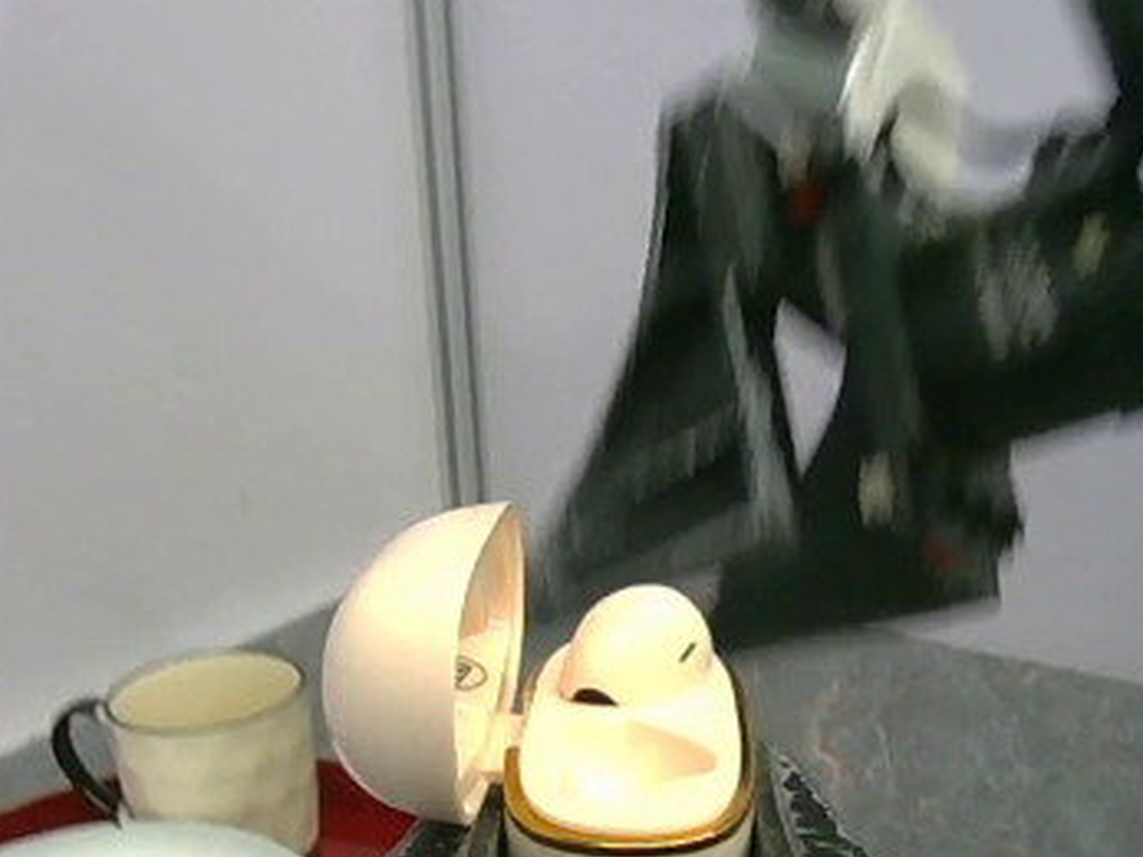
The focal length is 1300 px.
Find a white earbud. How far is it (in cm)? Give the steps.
Location: (640, 650)
Edges: (563, 664), (707, 628)
Size in the image = sqrt((707 - 563)^2 + (664 - 628)^2) = 148 px
Actual size: about 1.6 cm
Distance from the camera = focal length * actual size / size in the image = 1300 * 1.6 / 148 = 14.1 cm
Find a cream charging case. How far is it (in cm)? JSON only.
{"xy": [624, 759], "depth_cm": 11.8}
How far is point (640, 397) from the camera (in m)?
0.28
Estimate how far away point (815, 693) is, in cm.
77.8
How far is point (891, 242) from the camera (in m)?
0.28
